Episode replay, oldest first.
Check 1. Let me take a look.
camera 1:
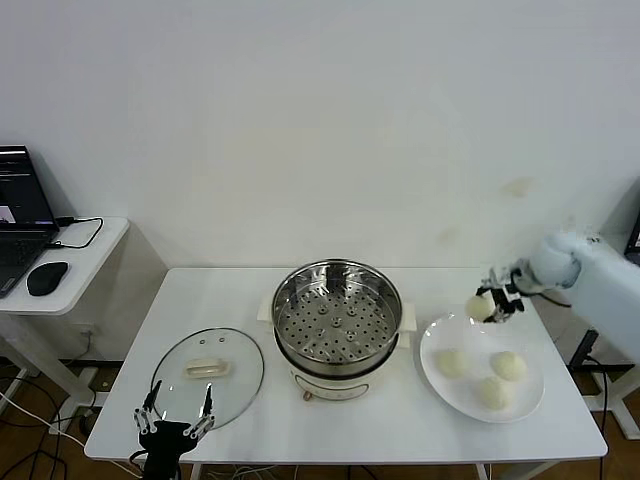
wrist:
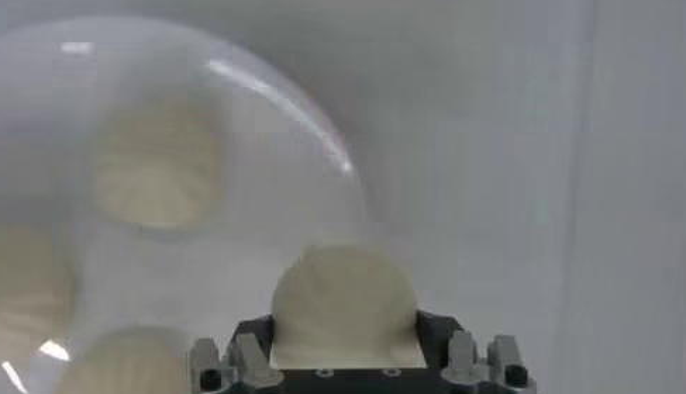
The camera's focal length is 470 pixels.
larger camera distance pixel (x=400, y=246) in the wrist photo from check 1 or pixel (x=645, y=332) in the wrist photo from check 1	pixel (x=645, y=332) in the wrist photo from check 1
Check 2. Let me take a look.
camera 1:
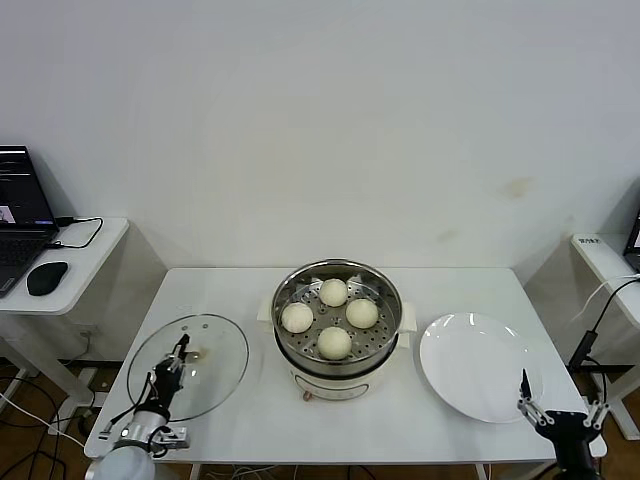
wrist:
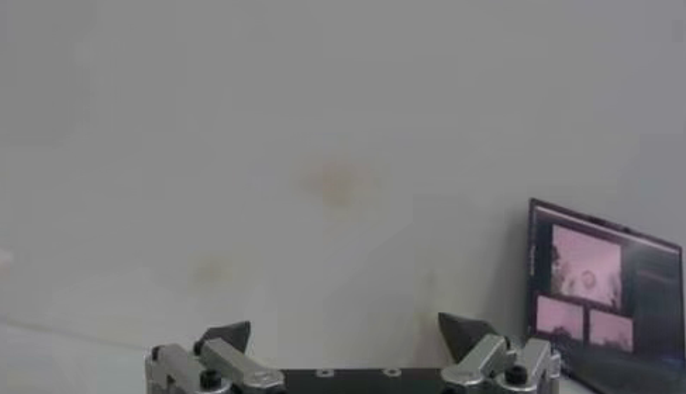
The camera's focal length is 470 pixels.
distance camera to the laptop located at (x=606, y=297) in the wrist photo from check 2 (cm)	81.5
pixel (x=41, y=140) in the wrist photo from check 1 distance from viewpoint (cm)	27.1
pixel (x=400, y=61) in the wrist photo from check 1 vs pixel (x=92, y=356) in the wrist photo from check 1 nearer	pixel (x=92, y=356) in the wrist photo from check 1
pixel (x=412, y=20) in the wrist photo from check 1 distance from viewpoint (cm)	37.5
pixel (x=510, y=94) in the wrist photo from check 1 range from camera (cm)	41.0
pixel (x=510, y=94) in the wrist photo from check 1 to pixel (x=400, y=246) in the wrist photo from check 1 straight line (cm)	16.7
